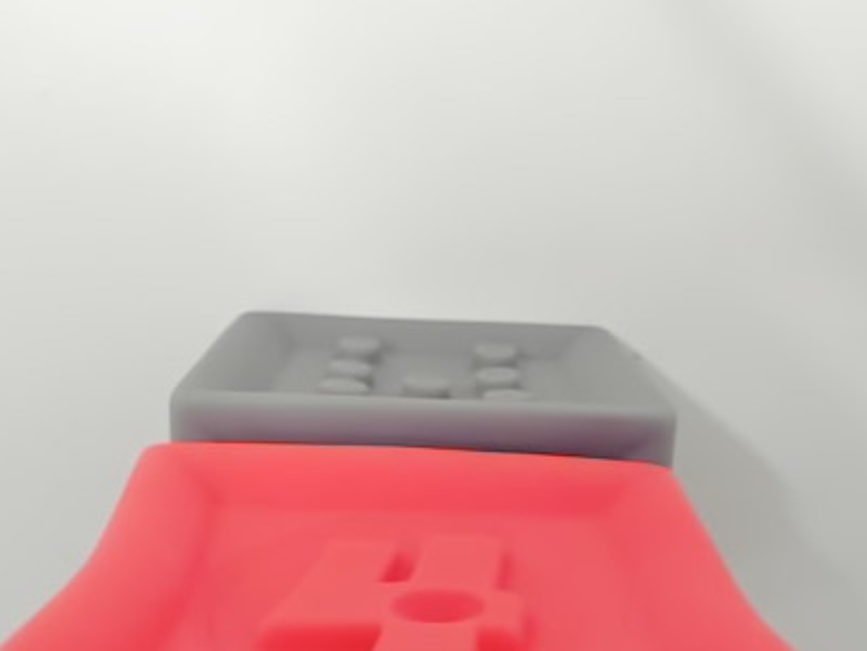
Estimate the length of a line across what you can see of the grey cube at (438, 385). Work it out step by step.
Real size ≈ 5.3 cm
Edge pixels: (188, 373), (663, 397)
Size in pixels = √((663 − 188)² + (397 − 373)²) = 476 px
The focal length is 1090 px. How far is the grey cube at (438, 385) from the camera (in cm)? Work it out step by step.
Depth = focal length × real size / size in pixels = 1090 × 5.3 / 476 = 12.1 cm
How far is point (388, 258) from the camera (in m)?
0.161
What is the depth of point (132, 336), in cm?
16.4
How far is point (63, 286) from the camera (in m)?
0.162
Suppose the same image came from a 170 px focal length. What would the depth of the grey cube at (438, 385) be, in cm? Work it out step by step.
Depth = focal length × real size / size in pixels = 170 × 5.3 / 476 = 1.9 cm
